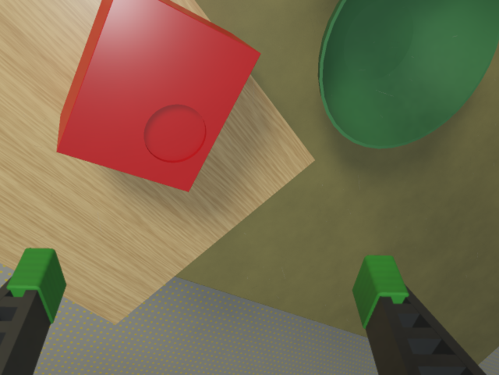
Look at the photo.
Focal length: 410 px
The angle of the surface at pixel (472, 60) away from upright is 28°.
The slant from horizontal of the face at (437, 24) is 38°.
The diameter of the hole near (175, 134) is 0.050 meters.
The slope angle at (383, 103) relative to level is 43°.
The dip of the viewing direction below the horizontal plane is 53°.
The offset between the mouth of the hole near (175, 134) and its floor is 0.004 meters.
